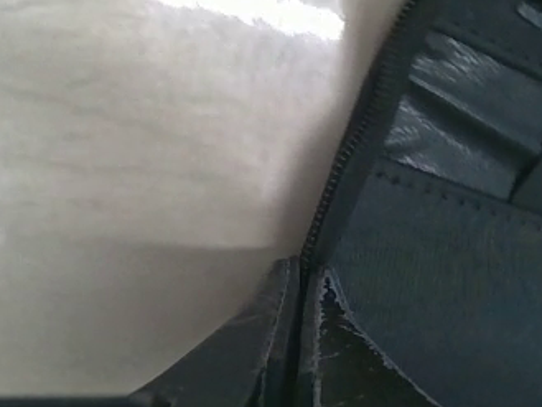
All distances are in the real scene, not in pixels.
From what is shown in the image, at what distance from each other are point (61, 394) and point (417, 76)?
0.106 meters

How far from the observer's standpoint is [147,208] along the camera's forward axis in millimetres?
140

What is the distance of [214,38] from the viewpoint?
135mm

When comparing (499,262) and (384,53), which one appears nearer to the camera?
(384,53)

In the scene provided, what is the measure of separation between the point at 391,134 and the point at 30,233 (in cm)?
8.1

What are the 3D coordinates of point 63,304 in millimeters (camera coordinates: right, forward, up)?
(-43, 140, -21)

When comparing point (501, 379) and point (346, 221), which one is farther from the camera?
point (501, 379)

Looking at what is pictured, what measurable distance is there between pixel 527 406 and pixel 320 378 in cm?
12.6

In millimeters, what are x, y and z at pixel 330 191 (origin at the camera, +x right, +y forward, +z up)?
(14, 151, 3)

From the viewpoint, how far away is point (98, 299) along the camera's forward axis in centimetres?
14.2

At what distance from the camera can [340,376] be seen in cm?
8.5

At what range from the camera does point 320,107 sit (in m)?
0.145

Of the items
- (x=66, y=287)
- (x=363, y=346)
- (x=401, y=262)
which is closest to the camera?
(x=363, y=346)

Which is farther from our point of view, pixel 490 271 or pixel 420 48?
pixel 490 271

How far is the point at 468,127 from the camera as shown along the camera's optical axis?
155mm

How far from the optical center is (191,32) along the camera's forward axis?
13.3 cm

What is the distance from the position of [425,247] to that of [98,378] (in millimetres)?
83

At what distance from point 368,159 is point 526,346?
7.7 centimetres

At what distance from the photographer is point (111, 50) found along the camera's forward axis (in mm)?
130

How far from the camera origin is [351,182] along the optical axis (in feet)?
0.493

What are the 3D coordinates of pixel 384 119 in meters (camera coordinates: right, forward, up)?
(0.027, 0.148, 0.020)

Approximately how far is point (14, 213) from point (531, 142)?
0.123 m

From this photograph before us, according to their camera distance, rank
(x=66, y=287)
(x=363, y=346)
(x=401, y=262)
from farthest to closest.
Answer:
(x=401, y=262) → (x=66, y=287) → (x=363, y=346)
